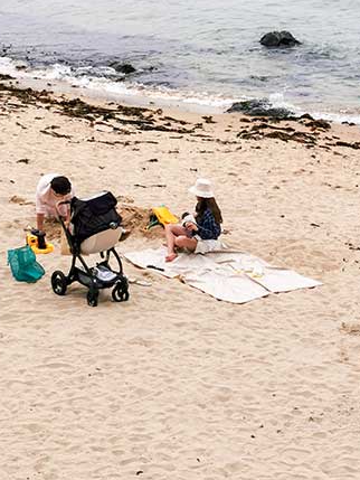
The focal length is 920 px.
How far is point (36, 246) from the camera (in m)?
10.312
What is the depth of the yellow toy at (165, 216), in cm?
1100.0
